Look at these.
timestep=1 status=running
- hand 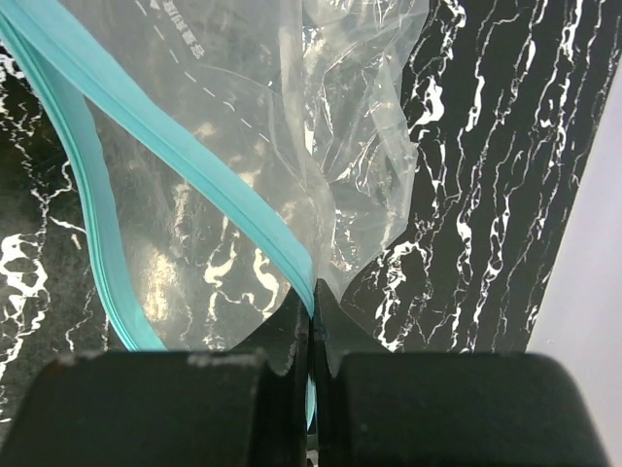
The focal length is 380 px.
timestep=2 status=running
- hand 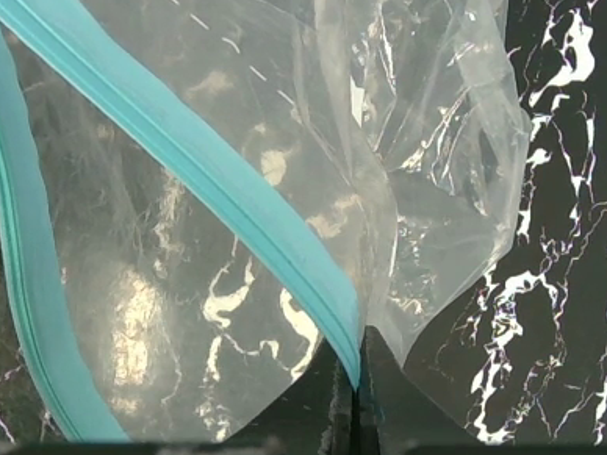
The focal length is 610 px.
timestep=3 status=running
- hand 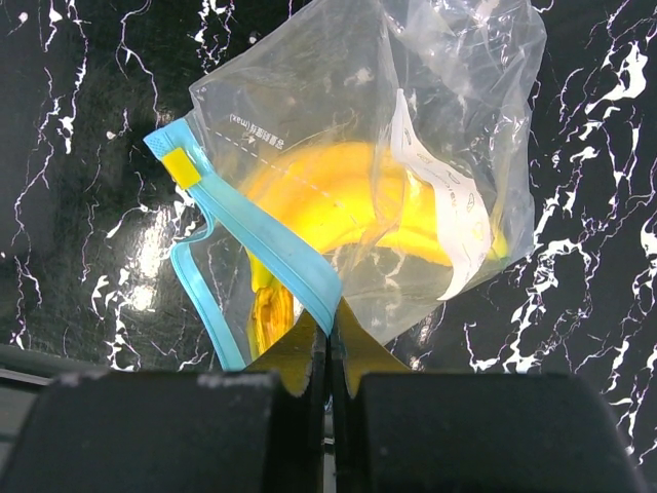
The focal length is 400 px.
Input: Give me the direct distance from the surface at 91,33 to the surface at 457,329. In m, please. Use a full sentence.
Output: The actual distance between the surface at 91,33 and the surface at 457,329 is close to 0.363 m.
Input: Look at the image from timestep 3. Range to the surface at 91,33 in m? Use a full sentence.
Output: The estimated depth of the surface at 91,33 from the camera is 0.276 m.
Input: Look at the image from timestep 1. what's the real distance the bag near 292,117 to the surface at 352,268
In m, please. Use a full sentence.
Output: The distance from the bag near 292,117 to the surface at 352,268 is 0.147 m.
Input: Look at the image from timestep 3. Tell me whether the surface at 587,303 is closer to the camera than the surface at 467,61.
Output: Nope
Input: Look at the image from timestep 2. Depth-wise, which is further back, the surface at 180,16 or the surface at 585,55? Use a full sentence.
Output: Of the surface at 180,16 and the surface at 585,55, the one farther from the camera is the surface at 585,55.
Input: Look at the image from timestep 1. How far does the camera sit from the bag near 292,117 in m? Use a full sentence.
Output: By my estimate, the bag near 292,117 is 0.298 m from the camera.
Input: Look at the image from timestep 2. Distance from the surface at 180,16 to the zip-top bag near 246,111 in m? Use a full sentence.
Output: From the zip-top bag near 246,111 to the surface at 180,16 it is 0.049 m.
